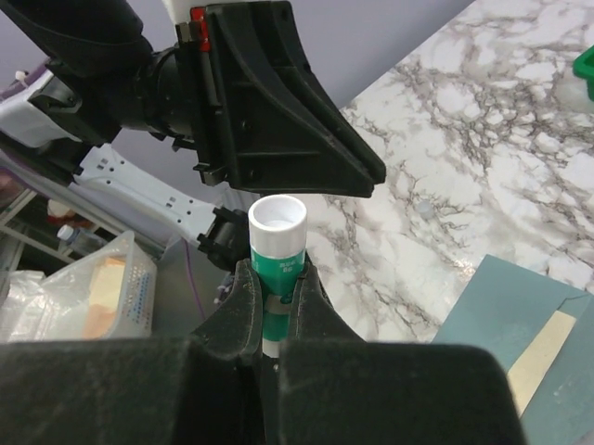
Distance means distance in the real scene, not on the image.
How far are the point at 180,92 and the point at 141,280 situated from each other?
637 mm

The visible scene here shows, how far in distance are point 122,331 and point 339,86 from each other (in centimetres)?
65.4

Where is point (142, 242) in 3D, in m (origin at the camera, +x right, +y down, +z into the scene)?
(-0.368, 0.042, 0.850)

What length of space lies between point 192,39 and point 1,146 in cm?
39.2

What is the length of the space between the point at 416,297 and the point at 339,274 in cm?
12.7

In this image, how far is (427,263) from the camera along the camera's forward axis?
0.486 meters

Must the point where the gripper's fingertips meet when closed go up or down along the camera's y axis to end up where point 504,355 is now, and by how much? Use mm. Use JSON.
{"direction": "down", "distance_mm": 119}

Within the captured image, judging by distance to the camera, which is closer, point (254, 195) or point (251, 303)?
point (251, 303)

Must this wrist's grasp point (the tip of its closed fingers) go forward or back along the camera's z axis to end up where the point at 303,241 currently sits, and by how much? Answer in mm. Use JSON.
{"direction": "back", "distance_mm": 28}

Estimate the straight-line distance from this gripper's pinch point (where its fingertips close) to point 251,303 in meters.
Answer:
0.049

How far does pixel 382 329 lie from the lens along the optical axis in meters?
0.472

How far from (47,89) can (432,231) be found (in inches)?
18.03

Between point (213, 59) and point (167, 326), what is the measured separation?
25.30 inches

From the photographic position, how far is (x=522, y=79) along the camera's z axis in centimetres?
55.7

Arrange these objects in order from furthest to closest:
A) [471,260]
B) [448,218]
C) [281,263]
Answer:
1. [448,218]
2. [471,260]
3. [281,263]

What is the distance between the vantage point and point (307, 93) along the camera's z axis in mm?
212

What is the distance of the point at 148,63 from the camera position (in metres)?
0.236

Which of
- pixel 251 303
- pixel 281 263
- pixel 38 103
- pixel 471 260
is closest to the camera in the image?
pixel 251 303

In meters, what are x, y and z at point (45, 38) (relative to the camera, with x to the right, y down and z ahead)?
(-0.145, -0.106, 0.206)

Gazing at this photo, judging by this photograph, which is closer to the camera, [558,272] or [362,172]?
[362,172]

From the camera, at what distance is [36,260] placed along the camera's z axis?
2.425 meters

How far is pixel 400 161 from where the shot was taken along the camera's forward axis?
610mm

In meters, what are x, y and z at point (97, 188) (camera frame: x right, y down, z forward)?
(-0.284, -0.051, 0.510)

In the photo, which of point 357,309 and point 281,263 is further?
point 357,309

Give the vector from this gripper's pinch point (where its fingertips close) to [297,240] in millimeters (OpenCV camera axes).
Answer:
(5, -14, -32)

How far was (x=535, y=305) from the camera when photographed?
1.275 feet

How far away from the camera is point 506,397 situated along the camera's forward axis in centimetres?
3.1
